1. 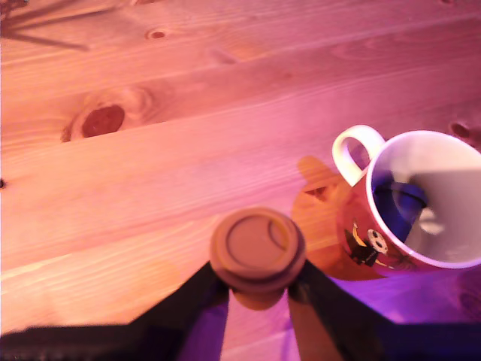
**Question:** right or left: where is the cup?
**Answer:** Right

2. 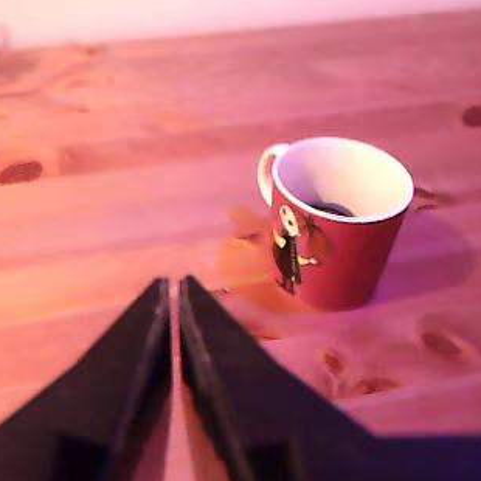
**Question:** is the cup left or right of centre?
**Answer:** Right

